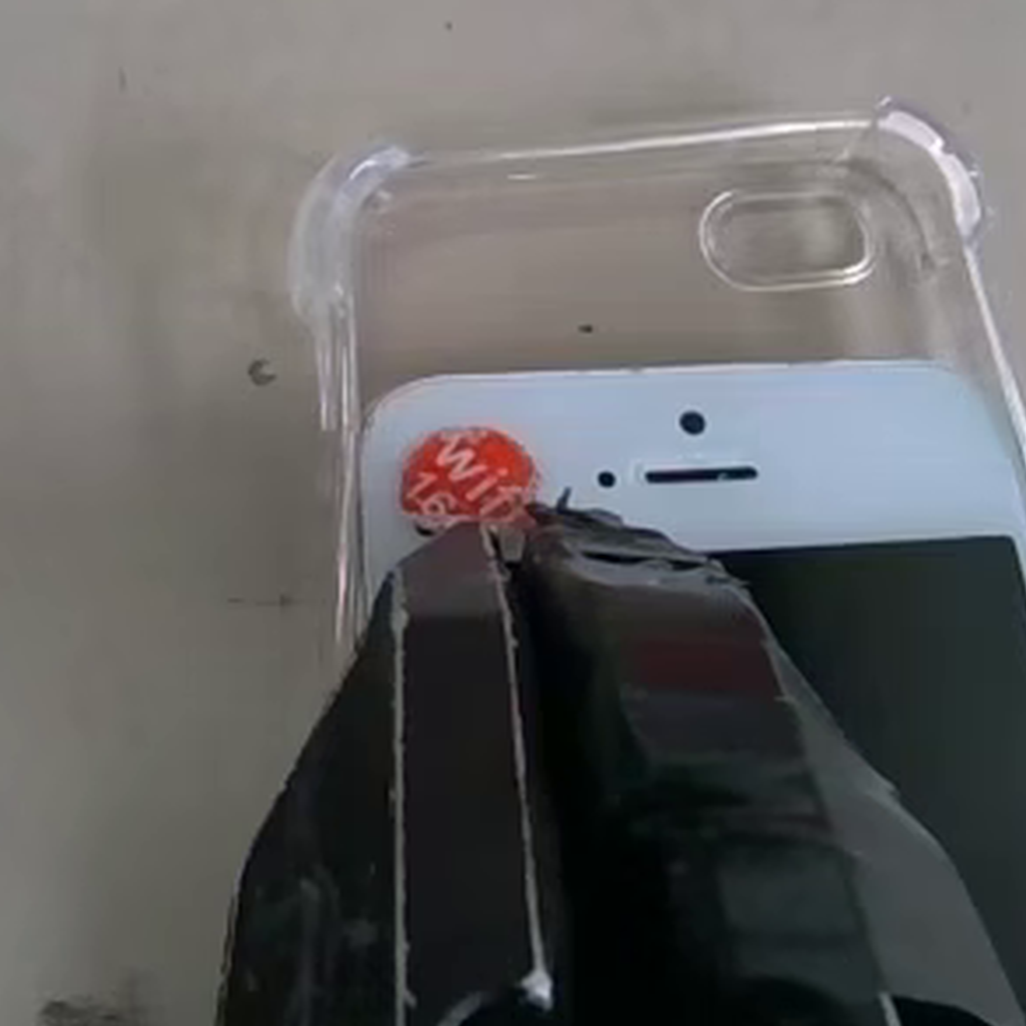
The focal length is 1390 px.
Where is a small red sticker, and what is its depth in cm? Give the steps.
Pixel: (467, 481)
Edge pixels: (402, 485), (538, 470)
Size in the image = sqrt((538 - 402)^2 + (485 - 470)^2) = 137 px
Physical size: about 1.0 cm
Distance from the camera = focal length * physical size / size in the image = 1390 * 1.0 / 137 = 10.1 cm
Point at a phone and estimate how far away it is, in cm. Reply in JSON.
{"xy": [747, 449], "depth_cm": 10.3}
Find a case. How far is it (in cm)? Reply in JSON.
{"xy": [625, 201], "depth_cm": 11.4}
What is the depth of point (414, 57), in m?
0.117
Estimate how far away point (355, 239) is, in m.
0.112
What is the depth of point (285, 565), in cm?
10.4
